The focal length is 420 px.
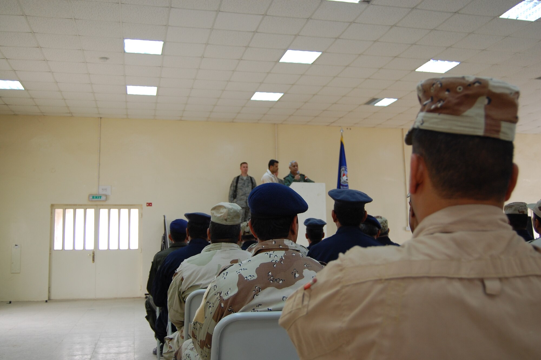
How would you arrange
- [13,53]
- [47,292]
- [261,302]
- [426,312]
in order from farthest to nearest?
[47,292]
[13,53]
[261,302]
[426,312]

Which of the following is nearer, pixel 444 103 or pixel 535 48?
pixel 444 103

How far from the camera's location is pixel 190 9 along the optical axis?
173 inches

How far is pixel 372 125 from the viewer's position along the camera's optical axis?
378 inches

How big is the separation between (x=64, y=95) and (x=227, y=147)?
3.24 metres

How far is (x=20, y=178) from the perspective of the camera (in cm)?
802

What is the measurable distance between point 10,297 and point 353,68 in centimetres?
732

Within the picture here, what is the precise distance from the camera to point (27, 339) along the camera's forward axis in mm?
5004

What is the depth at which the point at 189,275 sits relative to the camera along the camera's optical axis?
2562 mm

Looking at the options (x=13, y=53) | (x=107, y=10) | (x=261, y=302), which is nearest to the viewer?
(x=261, y=302)

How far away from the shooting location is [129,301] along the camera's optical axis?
7.82 meters

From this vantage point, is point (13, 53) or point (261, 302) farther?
point (13, 53)

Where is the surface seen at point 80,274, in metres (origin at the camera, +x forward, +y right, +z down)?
(8.12, -3.66, 1.81)

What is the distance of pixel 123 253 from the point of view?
27.4 ft

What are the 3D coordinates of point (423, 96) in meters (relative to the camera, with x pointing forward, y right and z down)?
(0.78, 0.28, -0.15)

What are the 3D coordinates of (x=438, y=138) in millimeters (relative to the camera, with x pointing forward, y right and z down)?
(750, 298, -74)

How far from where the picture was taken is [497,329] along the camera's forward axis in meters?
0.65

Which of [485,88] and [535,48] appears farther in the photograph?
[535,48]

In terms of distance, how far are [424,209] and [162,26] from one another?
182 inches

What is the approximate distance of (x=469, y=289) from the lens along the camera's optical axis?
0.66m

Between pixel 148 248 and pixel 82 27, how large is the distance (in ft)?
15.7

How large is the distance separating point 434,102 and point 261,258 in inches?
38.9

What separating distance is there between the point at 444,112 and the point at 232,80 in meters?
6.01
